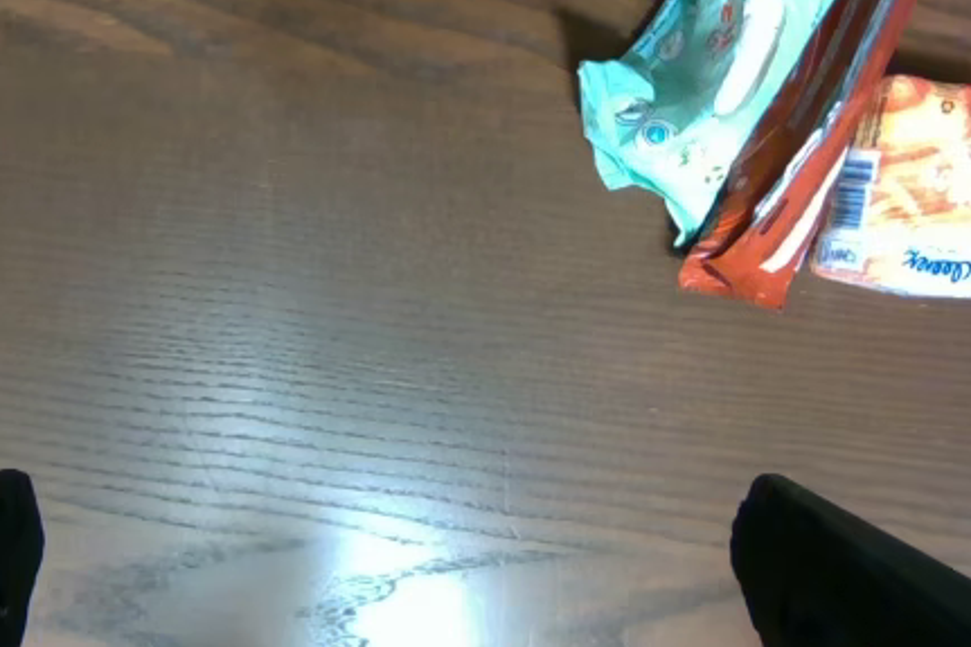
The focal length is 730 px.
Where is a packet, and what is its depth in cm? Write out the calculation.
Location: (924, 179)
Endpoints: (894, 292), (946, 87)
Span in the image = sqrt((946 - 894)^2 + (292 - 87)^2) = 211 px
True span: about 7.2 cm
Depth = focal length * true span / span in the image = 730 * 7.2 / 211 = 24.9 cm
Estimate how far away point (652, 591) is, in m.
0.299
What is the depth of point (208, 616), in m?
0.293
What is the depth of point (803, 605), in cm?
8.2
